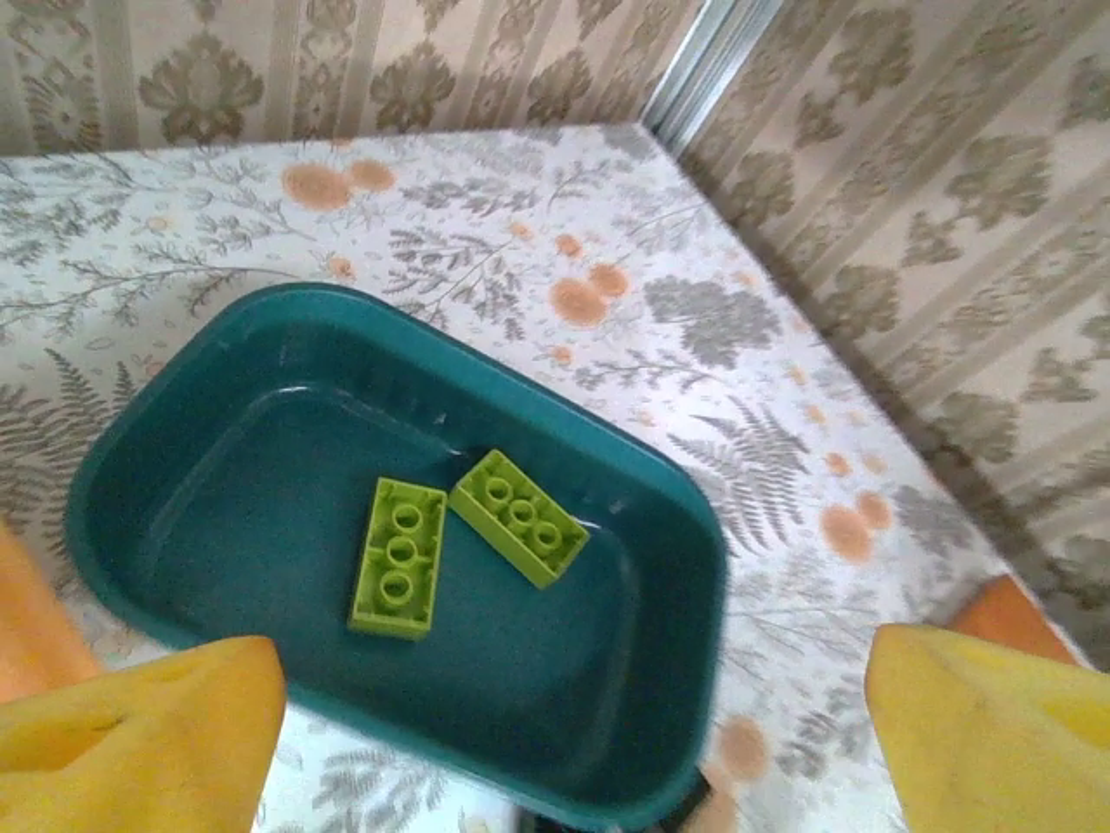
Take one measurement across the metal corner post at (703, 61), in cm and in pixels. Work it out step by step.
Physical size ≈ 5.4 cm
Opposite edges: (681, 46), (730, 79)
Size in the image = √((730 - 681)² + (79 - 46)²) = 59 px
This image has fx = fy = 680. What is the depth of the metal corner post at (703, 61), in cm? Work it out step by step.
Depth = focal length · physical size / size in the image = 680 · 5.4 / 59 = 62.2 cm
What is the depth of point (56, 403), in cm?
28.7
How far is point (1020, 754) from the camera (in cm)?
6.4
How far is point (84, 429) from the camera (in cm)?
28.6
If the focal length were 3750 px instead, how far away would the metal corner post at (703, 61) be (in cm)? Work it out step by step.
Depth = focal length · physical size / size in the image = 3750 · 5.4 / 59 = 343.2 cm
